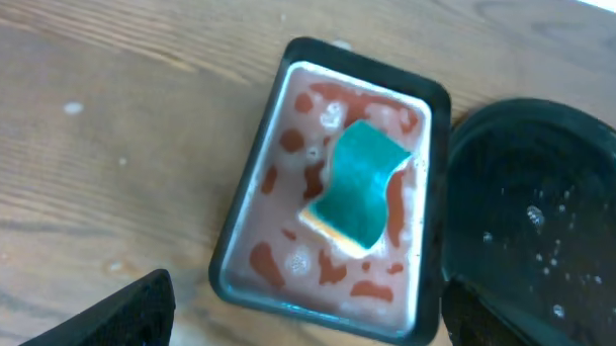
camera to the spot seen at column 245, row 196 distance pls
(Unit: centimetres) ~29.5 centimeters
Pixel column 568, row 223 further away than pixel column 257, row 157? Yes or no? Yes
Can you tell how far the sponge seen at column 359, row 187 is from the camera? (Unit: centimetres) ~29.9 centimeters
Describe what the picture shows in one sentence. A green and pale sponge-like piece sits in a dark-rimmed tray with reddish-brown spots on a wooden surface, beside a dark round item.
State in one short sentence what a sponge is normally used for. A sponge is normally used for cleaning and scrubbing things.
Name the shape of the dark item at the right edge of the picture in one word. Round
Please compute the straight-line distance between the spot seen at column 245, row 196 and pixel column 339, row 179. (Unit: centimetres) ~8.6 centimeters
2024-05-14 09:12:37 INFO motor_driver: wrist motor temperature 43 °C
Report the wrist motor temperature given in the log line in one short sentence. The wrist motor temperature is 43 °C.
